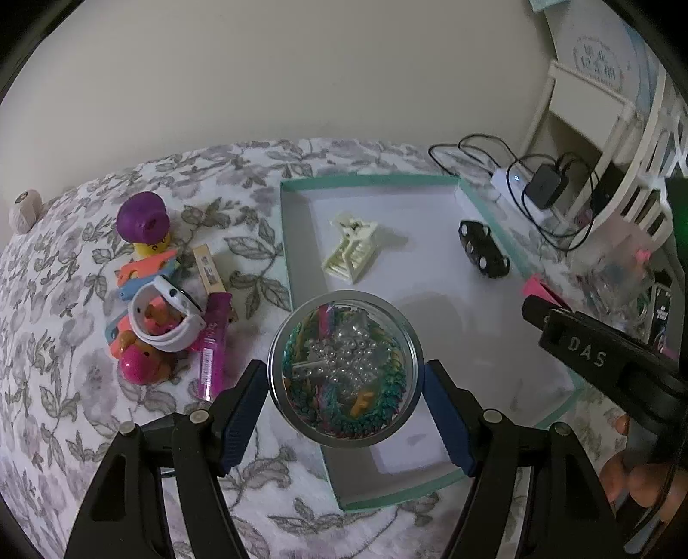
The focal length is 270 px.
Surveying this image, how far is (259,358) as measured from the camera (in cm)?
18.8

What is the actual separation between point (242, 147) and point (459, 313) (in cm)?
39.8

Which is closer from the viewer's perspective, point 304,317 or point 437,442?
point 304,317

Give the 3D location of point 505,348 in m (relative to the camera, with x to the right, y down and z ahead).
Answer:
(0.146, 0.048, 0.203)

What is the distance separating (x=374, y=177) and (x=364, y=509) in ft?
1.008

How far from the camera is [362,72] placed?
0.320m

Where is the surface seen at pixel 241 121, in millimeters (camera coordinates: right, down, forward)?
(-179, -306, 364)

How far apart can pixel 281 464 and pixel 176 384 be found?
0.331 feet

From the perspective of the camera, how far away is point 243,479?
5.44 inches

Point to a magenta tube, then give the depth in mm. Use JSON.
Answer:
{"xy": [212, 344], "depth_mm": 168}

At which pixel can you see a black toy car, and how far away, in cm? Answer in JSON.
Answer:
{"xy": [483, 250], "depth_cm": 23.2}

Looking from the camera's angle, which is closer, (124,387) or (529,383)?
(124,387)

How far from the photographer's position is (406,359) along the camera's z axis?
0.377ft

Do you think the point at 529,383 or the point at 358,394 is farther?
the point at 529,383

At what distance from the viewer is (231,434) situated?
0.227 feet

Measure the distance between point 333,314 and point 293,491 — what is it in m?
0.128

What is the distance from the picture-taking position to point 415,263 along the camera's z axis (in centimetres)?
24.6

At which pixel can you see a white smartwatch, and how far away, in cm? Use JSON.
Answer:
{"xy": [165, 318], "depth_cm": 17.6}

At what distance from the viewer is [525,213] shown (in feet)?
1.039

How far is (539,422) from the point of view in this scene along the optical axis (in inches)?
6.49

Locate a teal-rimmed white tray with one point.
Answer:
[296, 275]
